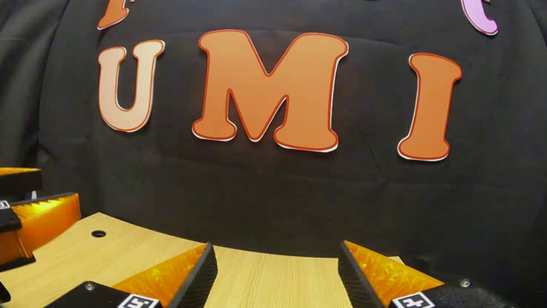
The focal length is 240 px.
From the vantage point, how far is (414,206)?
48.2 cm

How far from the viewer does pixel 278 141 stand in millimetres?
481

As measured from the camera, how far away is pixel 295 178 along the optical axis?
0.501 m

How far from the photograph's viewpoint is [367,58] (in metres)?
0.419

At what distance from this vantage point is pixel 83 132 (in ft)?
1.804

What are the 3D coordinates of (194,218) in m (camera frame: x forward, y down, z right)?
(0.567, 0.189, -0.205)

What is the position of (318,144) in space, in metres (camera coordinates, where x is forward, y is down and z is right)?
(0.472, -0.023, 0.092)

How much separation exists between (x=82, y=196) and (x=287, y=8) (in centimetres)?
88.4

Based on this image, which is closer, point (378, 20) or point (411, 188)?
point (378, 20)

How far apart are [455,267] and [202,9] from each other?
108.3 cm

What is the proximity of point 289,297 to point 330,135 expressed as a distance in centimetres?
41.0

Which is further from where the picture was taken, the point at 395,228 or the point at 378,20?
the point at 395,228

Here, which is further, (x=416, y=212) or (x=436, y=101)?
(x=416, y=212)

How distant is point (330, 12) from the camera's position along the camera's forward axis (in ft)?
1.336

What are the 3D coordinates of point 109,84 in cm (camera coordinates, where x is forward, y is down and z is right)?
(50.4, -21.0, -44.8)

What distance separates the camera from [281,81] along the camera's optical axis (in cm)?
44.9

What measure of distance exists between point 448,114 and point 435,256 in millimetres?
462

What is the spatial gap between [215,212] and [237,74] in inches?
14.54

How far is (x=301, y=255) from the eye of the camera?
22.11 inches

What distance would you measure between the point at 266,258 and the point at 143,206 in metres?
0.377

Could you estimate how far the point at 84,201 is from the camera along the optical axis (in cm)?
60.8
